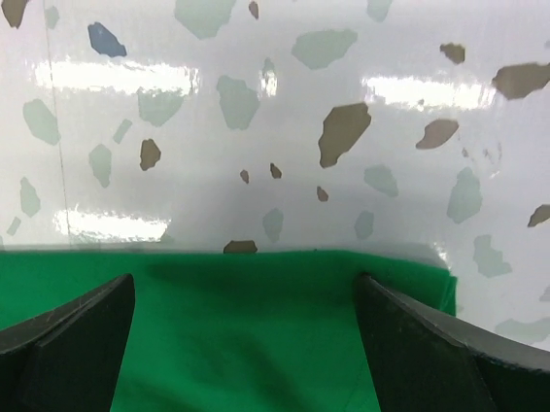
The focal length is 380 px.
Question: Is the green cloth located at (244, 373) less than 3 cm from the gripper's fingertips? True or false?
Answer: False.

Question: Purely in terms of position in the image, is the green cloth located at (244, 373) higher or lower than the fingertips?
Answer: Lower.

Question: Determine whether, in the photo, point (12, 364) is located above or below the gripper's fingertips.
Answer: Below.

